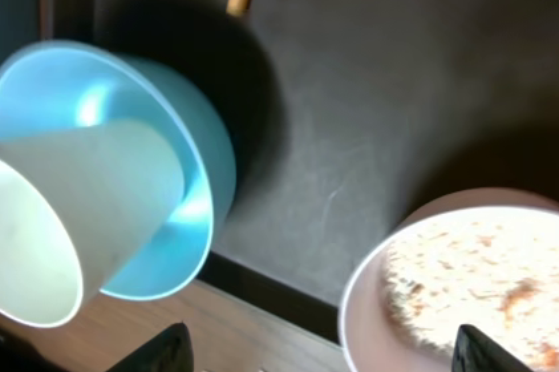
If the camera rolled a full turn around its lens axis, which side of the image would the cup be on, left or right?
left
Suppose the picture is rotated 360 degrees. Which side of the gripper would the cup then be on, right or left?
left
